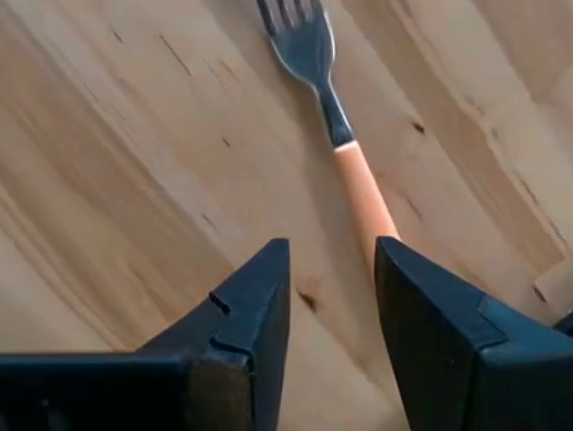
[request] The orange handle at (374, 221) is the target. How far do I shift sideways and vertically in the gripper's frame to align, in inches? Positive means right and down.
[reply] (+1.0, +1.3)
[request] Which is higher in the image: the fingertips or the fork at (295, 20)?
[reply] the fork at (295, 20)
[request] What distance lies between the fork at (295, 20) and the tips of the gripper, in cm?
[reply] 11.1
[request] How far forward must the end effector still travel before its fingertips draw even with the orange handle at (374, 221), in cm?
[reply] 8.6
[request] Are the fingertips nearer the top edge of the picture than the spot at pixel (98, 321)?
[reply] yes
